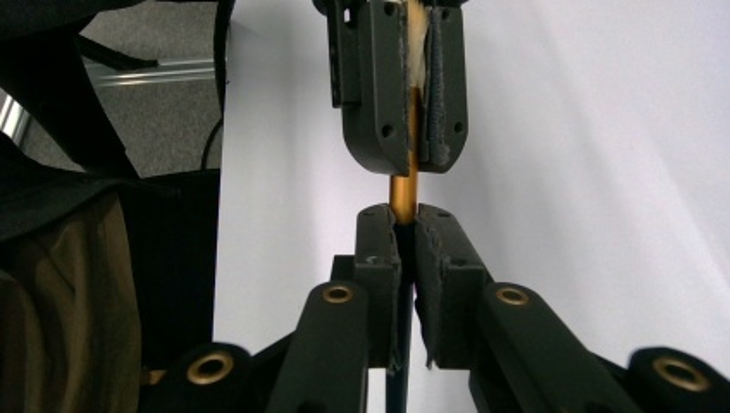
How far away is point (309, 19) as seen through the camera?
298 mm

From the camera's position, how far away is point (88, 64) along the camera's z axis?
3.849 feet

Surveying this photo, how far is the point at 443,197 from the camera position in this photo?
227 mm

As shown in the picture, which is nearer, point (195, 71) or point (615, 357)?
point (615, 357)

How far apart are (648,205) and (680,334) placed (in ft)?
0.25

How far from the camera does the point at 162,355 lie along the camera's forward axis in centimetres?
28.3

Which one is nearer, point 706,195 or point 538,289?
point 538,289

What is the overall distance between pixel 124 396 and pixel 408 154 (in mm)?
283

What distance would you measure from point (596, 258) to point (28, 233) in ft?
1.28

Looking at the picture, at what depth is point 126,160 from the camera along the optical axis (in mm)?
481

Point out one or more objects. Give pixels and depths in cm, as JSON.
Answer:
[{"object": "dark handle", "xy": [396, 379], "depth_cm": 8.7}, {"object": "gold ferrule", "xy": [402, 191], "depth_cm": 9.0}]

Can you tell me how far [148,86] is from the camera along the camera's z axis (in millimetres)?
1133

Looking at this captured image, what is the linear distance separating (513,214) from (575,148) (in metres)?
0.07

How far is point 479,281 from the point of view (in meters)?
0.07

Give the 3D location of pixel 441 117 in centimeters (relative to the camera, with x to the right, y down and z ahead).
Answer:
(1.8, -2.0, 8.5)

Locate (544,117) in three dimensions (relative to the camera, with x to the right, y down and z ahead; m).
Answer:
(0.123, -0.061, 0.255)

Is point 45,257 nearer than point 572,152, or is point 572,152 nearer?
point 572,152

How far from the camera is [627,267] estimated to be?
20.7 centimetres
